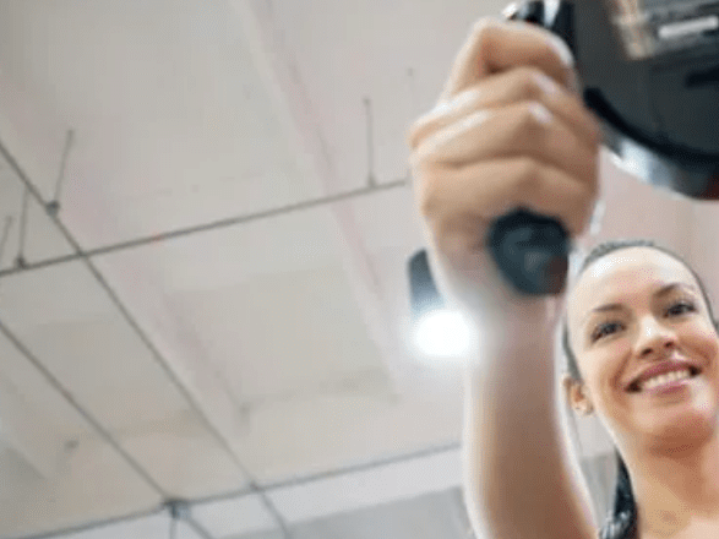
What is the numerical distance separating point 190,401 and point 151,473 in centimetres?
61

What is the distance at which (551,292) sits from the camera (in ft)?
1.77

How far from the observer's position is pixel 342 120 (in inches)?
152

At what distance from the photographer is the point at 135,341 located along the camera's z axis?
4.99m

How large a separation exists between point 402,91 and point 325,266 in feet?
3.98

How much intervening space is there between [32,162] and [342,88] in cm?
133

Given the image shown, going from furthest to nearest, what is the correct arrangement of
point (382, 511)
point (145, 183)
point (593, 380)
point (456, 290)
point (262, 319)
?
point (382, 511) > point (262, 319) > point (145, 183) > point (593, 380) > point (456, 290)

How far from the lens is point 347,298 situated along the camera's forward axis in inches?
193

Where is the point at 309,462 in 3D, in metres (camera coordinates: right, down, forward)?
(-0.28, 1.11, 5.30)

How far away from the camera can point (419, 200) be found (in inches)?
22.3

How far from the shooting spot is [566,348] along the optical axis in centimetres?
110

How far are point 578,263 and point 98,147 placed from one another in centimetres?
327

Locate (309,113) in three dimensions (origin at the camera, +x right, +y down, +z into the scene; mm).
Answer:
(-198, -638, 3796)

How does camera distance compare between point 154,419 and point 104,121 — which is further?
point 154,419

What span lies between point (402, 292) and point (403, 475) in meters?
1.32

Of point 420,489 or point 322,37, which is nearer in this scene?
point 322,37

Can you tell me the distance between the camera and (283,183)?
4.13 meters

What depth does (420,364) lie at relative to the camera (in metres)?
5.16

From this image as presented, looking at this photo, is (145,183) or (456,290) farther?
(145,183)

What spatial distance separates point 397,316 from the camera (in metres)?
4.85

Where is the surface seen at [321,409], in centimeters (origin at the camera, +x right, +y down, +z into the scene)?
(-21, 82, 540)

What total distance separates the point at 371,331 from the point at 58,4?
2.11m

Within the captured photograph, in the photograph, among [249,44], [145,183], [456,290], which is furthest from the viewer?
[145,183]
